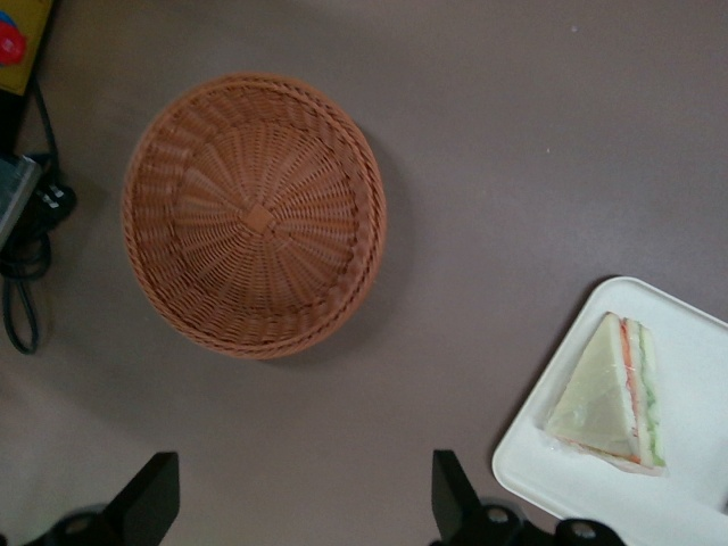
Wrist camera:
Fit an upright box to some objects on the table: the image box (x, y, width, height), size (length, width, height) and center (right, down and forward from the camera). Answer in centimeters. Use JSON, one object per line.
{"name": "brown wicker basket", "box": [123, 74, 263, 284], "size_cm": [28.1, 27.9, 5.6], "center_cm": [-11.5, -5.6, 48.1]}

